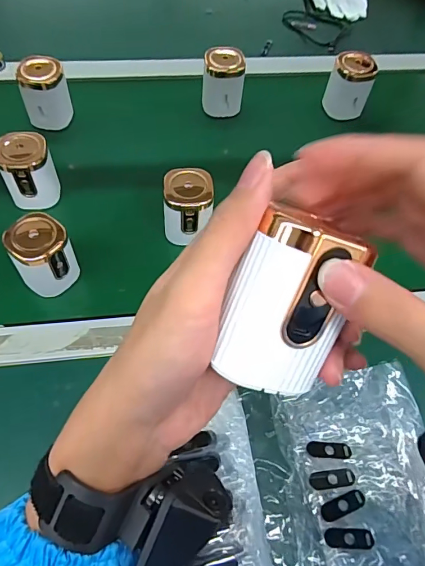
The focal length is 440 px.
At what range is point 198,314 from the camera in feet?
0.565

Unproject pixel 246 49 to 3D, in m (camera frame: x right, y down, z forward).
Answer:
(0.061, -0.417, 0.784)

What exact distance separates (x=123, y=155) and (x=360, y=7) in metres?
0.528

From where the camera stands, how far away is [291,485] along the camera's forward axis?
37.7cm

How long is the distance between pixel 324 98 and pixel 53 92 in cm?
38.5

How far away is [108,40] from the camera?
839 millimetres

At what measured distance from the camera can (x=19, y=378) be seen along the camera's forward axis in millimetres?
420

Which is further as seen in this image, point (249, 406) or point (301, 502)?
point (249, 406)

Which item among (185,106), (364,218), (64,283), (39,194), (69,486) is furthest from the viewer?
(185,106)

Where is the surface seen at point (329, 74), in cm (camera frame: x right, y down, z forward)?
(16.9, -30.1, 63.7)

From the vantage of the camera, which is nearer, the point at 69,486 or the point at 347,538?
the point at 69,486

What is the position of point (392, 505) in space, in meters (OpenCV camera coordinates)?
(0.156, 0.193, 0.374)

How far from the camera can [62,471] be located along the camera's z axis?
202 mm

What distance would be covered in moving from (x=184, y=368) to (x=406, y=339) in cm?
8.5

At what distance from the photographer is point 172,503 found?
0.662 feet

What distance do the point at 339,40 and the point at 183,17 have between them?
29.2 centimetres

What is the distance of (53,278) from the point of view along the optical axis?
0.443 meters

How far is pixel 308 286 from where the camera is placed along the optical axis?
168 mm

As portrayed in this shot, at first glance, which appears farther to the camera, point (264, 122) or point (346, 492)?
point (264, 122)

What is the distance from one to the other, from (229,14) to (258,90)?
0.291m

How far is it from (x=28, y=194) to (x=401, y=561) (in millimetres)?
517

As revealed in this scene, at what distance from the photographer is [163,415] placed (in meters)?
0.201

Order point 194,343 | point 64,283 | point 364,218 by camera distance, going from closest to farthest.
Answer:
point 194,343 → point 364,218 → point 64,283
